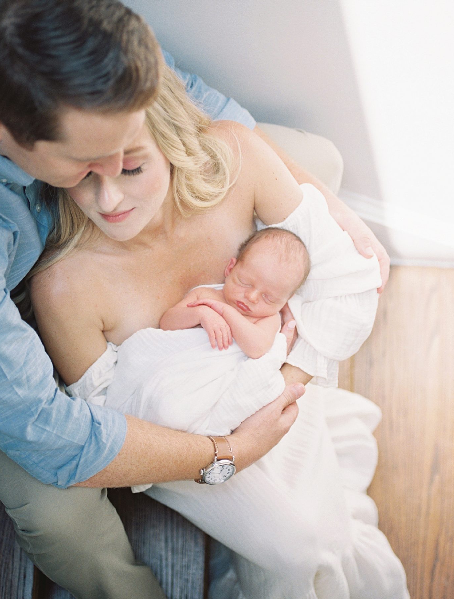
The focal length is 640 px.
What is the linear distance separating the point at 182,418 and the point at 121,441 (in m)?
0.12

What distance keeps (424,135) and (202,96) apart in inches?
19.3

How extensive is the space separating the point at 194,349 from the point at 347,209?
42cm

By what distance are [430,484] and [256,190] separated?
3.14 ft

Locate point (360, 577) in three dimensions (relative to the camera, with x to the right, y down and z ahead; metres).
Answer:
(0.26, 0.54, 1.28)

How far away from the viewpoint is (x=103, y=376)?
42.7 inches

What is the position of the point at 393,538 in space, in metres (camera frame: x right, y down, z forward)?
(0.41, 0.59, 1.62)

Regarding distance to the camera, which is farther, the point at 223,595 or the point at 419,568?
the point at 419,568

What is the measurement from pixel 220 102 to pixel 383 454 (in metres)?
1.02

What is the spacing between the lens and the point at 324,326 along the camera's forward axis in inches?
45.2

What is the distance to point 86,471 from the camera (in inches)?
38.7

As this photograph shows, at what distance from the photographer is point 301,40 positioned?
1.09m

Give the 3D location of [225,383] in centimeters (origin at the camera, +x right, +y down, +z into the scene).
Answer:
(0, 14, 108)

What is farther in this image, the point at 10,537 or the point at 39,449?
the point at 10,537

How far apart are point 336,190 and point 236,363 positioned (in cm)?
49

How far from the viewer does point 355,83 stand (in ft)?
3.88

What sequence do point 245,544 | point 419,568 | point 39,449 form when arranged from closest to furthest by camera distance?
1. point 39,449
2. point 245,544
3. point 419,568

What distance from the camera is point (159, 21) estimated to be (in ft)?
3.38

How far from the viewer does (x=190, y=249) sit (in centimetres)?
114

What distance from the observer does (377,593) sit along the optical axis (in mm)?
1312

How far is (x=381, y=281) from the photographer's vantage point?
121 centimetres

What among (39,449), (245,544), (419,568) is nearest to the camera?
(39,449)
